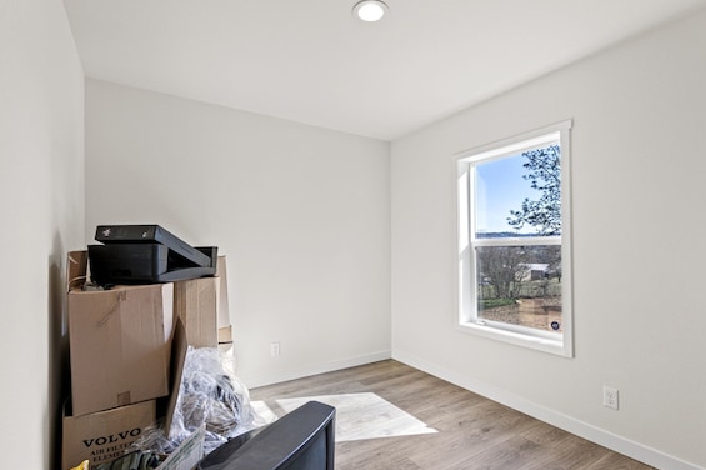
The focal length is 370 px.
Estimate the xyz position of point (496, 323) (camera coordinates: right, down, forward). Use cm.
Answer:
(123, 76, 308)

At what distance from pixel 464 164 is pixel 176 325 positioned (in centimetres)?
266

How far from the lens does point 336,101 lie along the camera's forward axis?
10.0ft

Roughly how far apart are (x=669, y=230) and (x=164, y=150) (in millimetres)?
3342

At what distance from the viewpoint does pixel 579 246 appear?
2385mm

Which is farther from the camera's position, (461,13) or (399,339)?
(399,339)

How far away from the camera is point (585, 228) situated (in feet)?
7.72

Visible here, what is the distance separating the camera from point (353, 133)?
3827 mm

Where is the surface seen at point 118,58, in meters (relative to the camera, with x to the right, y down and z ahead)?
(-1.48, -1.11, 2.37)

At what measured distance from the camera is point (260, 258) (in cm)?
324

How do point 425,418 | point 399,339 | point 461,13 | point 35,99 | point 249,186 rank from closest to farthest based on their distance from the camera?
1. point 35,99
2. point 461,13
3. point 425,418
4. point 249,186
5. point 399,339

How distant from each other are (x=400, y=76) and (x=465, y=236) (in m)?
1.49

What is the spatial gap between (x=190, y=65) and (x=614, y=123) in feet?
8.84

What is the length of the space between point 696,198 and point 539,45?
120cm

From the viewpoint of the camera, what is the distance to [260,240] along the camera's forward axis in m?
3.25

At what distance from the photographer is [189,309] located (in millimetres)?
1725

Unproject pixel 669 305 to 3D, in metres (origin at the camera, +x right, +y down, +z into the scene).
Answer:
(1.72, 0.39, 1.96)

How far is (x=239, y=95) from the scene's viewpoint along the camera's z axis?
2918 mm

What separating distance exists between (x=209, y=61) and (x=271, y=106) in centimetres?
76

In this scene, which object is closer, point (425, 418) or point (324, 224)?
point (425, 418)

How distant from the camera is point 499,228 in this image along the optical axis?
308 centimetres

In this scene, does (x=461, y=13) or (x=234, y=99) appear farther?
(x=234, y=99)

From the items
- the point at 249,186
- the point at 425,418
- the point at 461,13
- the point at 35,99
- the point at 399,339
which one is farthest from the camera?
the point at 399,339
